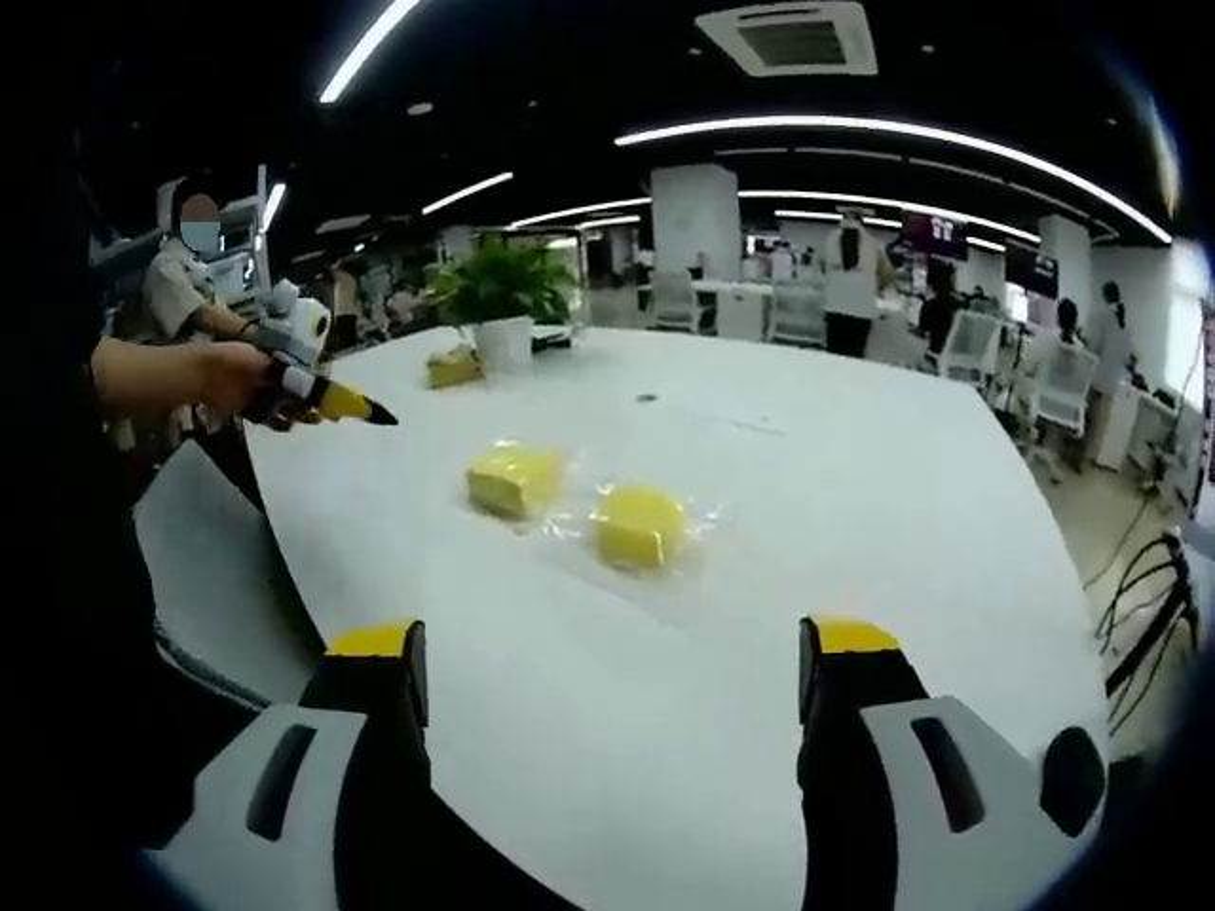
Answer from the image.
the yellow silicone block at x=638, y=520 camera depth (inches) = 12.9
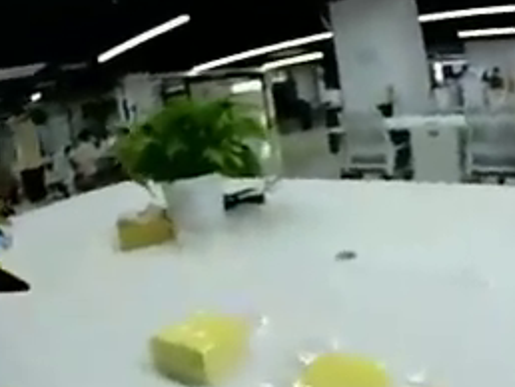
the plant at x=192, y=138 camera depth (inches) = 36.8
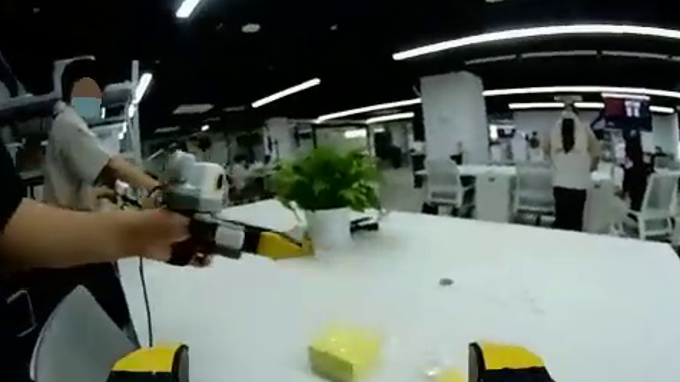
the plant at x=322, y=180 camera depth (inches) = 35.6
